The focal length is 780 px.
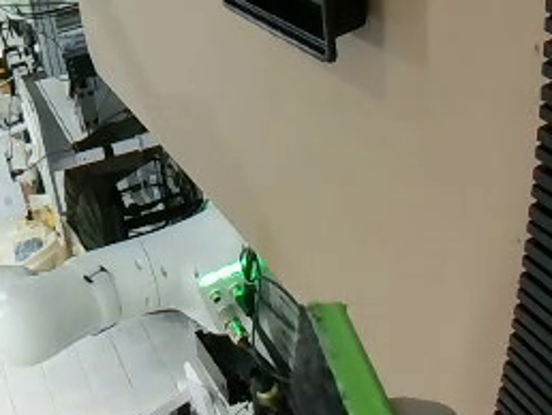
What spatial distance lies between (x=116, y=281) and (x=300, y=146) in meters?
0.579

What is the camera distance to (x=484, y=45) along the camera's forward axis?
1.030 feet

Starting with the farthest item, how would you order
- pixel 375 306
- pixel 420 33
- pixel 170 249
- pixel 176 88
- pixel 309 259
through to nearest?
pixel 170 249
pixel 176 88
pixel 309 259
pixel 375 306
pixel 420 33

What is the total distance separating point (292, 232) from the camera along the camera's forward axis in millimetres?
577

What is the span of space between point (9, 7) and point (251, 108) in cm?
226.3

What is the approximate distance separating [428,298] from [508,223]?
0.305ft

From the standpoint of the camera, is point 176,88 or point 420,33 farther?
point 176,88

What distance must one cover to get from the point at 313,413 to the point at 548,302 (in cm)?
19.3

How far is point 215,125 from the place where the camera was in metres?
0.664

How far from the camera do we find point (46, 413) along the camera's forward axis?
312.5cm

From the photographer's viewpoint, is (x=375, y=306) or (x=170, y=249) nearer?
(x=375, y=306)

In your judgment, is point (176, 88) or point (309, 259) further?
point (176, 88)

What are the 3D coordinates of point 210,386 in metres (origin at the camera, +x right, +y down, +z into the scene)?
(-0.106, 0.311, 1.324)

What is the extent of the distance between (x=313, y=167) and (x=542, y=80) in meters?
0.234

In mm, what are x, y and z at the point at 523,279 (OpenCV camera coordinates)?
(101, 30, 305)

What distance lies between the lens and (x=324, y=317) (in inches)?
5.22

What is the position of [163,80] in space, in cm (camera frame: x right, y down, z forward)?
(-11.3, -12.9, 77.3)

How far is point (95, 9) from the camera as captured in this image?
3.168 ft

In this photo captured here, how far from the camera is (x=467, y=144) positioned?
347 millimetres

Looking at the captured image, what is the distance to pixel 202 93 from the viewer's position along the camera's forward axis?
26.37 inches

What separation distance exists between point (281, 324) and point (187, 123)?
0.414 meters

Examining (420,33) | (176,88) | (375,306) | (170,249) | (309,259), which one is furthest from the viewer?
(170,249)

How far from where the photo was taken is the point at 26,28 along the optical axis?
8.881 feet
